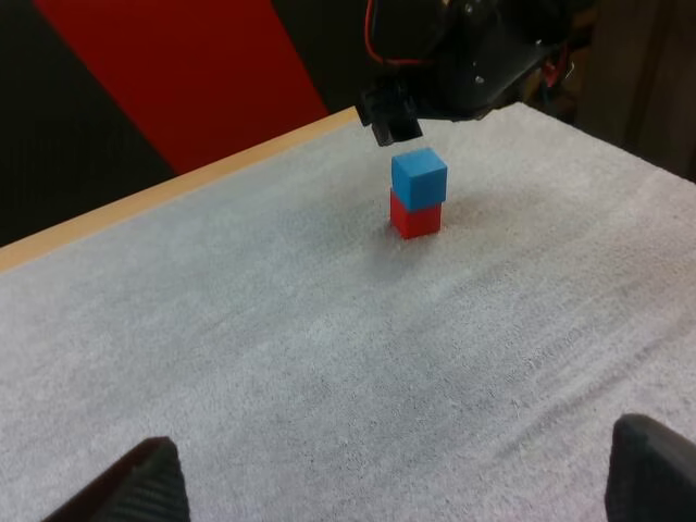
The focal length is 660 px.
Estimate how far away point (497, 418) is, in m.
0.493
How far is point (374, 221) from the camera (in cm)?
68.0
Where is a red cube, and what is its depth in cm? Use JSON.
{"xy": [415, 221], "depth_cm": 64.2}
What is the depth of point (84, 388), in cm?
52.7
